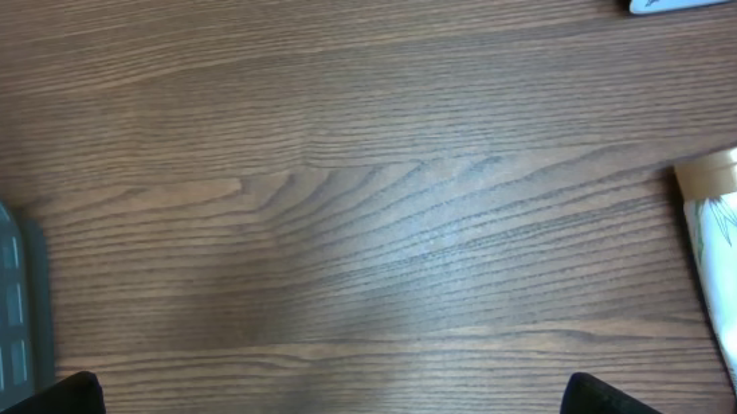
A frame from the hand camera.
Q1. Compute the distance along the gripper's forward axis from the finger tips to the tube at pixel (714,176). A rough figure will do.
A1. 195 millimeters

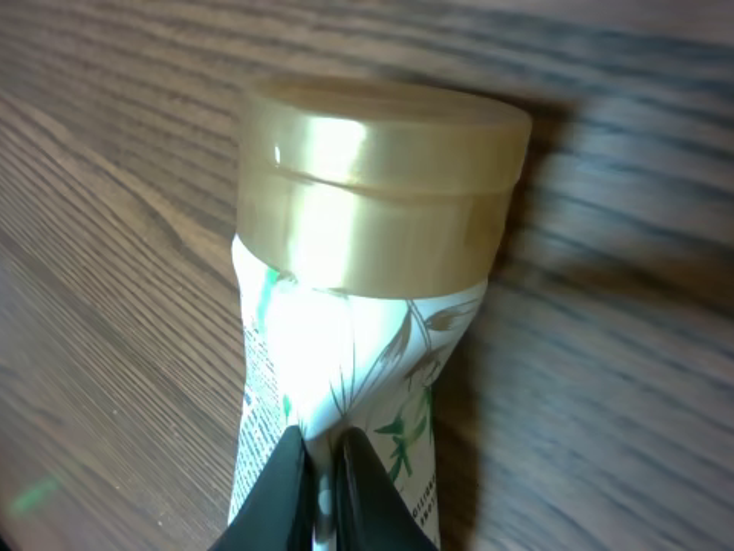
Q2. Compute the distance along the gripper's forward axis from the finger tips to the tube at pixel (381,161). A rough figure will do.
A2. 13 millimeters

